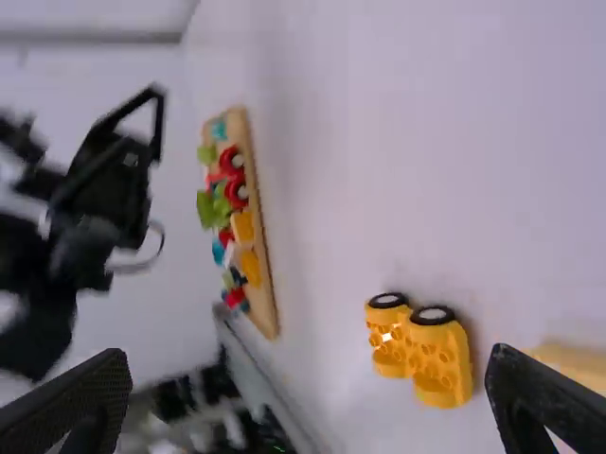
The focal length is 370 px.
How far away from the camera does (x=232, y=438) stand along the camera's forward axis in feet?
3.74

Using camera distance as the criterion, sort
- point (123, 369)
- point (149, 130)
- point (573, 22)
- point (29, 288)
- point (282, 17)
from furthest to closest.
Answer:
point (149, 130)
point (282, 17)
point (29, 288)
point (573, 22)
point (123, 369)

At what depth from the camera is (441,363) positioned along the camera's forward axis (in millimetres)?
232

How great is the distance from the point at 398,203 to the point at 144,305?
764 mm

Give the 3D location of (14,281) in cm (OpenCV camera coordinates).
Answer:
(-25.4, 4.4, 32.3)

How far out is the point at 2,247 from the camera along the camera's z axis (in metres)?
0.31

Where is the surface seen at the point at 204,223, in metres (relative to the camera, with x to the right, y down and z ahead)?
(-0.193, -0.015, 0.725)

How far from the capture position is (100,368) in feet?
0.27

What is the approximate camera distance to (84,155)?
0.31 metres

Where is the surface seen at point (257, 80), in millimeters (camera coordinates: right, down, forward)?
(-60, -192, 473)

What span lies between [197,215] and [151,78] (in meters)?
0.32

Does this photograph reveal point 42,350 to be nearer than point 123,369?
No

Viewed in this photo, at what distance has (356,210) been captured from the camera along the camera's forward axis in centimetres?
32.7

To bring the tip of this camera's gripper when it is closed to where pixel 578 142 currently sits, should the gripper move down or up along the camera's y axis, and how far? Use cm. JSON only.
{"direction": "up", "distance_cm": 7.3}

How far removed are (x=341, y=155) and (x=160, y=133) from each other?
17.4 centimetres

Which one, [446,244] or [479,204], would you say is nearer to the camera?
[479,204]

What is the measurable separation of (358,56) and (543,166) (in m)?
0.16

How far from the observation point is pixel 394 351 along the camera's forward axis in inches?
10.78

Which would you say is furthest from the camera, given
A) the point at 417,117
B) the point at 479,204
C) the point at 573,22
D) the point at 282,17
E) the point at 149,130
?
the point at 149,130

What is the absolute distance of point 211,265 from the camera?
0.93 metres

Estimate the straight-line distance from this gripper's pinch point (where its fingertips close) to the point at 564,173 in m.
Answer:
0.15

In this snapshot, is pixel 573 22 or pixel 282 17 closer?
pixel 573 22

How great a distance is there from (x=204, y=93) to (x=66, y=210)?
0.53 m

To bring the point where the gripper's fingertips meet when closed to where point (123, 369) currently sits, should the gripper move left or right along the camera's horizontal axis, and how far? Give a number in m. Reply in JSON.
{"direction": "left", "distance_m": 0.046}

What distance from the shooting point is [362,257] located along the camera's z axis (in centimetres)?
33.5

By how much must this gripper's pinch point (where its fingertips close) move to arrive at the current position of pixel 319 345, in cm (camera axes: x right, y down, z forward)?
(1.9, 10.9, 37.2)

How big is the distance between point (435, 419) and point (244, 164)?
40.8cm
